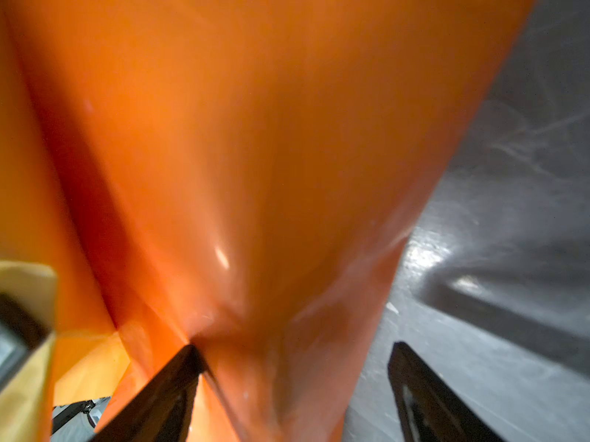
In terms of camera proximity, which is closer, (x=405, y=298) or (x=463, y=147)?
(x=463, y=147)

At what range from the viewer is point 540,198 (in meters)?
0.074

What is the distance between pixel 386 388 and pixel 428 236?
9.2cm

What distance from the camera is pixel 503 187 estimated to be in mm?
78

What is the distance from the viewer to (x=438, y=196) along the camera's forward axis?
0.090 meters

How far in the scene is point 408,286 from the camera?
110 millimetres

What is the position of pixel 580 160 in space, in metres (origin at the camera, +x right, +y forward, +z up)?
(0.077, 0.066, 0.015)

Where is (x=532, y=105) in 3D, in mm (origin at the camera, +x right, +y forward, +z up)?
(66, 68, 30)

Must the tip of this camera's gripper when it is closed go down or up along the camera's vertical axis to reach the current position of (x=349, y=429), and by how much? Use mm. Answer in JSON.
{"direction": "down", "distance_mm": 87}

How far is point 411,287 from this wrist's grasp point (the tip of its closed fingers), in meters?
0.057

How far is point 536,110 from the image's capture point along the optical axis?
67 millimetres

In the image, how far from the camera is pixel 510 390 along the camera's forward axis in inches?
3.89

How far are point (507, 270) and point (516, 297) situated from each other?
0.010 metres

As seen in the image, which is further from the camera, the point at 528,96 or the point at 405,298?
the point at 405,298

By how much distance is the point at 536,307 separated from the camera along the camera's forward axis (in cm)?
8.4

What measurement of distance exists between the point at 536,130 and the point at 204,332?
11.8 cm

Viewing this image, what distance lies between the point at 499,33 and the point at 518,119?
2.3 cm

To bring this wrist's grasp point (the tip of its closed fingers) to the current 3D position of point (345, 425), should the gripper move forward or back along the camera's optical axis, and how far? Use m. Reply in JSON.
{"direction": "forward", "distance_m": 0.081}

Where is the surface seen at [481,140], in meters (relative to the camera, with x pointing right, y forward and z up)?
(0.058, 0.077, 0.024)

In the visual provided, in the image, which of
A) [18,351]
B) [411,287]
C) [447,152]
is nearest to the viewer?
[18,351]

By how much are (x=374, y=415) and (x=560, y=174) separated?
15.2 centimetres

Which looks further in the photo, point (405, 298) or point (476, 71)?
point (405, 298)

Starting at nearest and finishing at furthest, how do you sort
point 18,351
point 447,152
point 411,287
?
1. point 18,351
2. point 447,152
3. point 411,287

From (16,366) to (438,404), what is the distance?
0.107 metres

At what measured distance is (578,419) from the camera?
8.8cm

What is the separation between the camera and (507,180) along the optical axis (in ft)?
0.251

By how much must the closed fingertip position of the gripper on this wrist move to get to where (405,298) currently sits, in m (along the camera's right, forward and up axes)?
(0.051, 0.017, 0.015)
